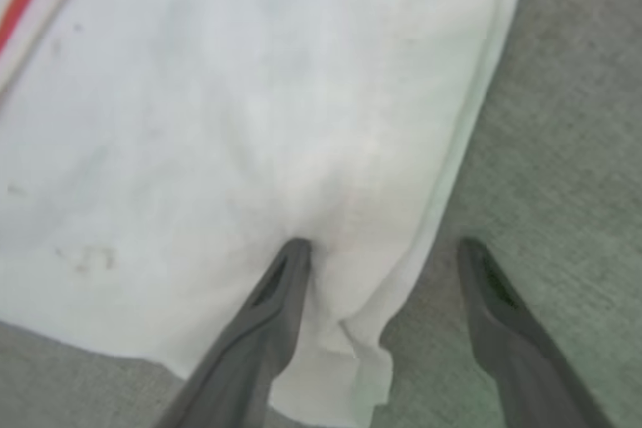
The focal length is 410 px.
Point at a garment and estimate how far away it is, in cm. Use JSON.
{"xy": [237, 105], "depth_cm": 8.7}
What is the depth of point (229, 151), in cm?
9.0
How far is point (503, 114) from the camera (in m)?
0.08
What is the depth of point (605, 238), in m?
0.09
